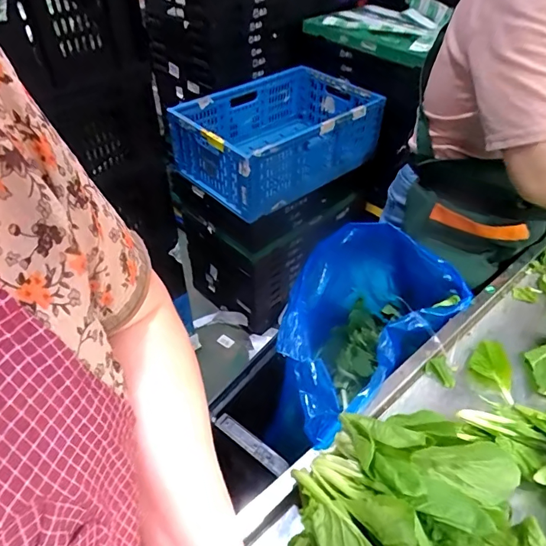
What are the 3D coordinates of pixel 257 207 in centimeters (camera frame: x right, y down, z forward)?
(-4.6, -20.1, 134.4)

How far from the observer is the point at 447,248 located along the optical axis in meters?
0.793

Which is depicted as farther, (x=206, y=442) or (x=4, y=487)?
(x=206, y=442)

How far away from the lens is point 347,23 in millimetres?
1504

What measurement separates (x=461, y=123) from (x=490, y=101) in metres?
0.119

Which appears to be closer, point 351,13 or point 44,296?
point 44,296

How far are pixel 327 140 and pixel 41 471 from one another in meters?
1.357

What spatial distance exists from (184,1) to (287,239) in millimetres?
798

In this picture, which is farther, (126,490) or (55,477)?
(126,490)

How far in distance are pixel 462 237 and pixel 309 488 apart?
0.522 m

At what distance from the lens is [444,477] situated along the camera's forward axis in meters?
0.452

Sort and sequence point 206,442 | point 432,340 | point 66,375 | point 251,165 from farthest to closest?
point 251,165 → point 432,340 → point 206,442 → point 66,375

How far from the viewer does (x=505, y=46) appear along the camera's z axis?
1.681ft

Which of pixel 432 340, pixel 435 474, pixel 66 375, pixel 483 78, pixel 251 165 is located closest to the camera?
pixel 66 375

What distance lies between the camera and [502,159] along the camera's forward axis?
625 millimetres

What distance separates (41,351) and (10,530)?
79 millimetres

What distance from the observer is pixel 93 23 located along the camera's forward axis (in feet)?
2.665

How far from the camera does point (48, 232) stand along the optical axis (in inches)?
8.36

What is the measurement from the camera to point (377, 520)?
41.4 centimetres

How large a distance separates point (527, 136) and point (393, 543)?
19.02 inches

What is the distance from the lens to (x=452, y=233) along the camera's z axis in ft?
2.553

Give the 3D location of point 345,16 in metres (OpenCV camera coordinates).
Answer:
(0.247, -0.875, 1.501)

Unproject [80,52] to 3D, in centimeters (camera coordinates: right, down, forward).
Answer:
(-36.0, -41.3, 82.4)
